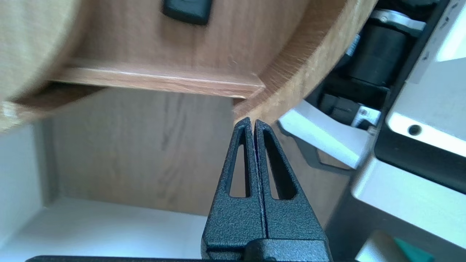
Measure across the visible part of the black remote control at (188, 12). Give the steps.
Real size ≈ 4.7 cm
Opposite edges: (162, 12), (209, 12)
Apparent size = 209 - 162 = 47 px
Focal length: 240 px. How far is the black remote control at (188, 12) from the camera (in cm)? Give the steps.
Depth = focal length × real size / apparent size = 240 × 4.7 / 47 = 24.0 cm
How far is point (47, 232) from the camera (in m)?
0.828
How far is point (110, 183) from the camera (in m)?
0.948
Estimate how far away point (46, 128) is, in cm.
82.2
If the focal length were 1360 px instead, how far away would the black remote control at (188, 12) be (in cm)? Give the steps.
Depth = focal length × real size / apparent size = 1360 × 4.7 / 47 = 136.0 cm
